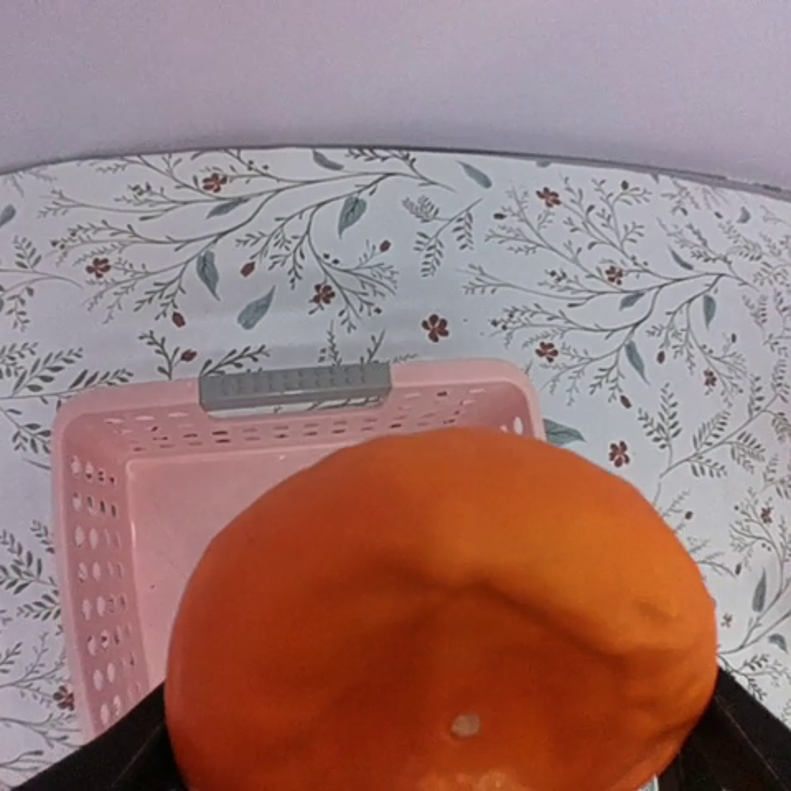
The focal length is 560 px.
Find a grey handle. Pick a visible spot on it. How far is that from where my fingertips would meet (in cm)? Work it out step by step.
Where the fingertips would meet: at (446, 672), depth ≈ 9.4 cm
Grey handle: at (297, 388), depth ≈ 22.1 cm
Ahead = object depth − fingertip depth = 22.1 − 9.4 = 12.7 cm
Right of the fingertips ≈ -6.0 cm
Down from the fingertips ≈ -5.2 cm
Distance = √(ahead² + right² + down²) = √(12.7² + (-6.0)² + (-5.2)²) = 15.0 cm
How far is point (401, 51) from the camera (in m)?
0.30
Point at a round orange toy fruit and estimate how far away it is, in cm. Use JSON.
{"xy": [442, 612], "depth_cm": 5.9}
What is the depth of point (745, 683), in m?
0.33
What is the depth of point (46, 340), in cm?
27.1
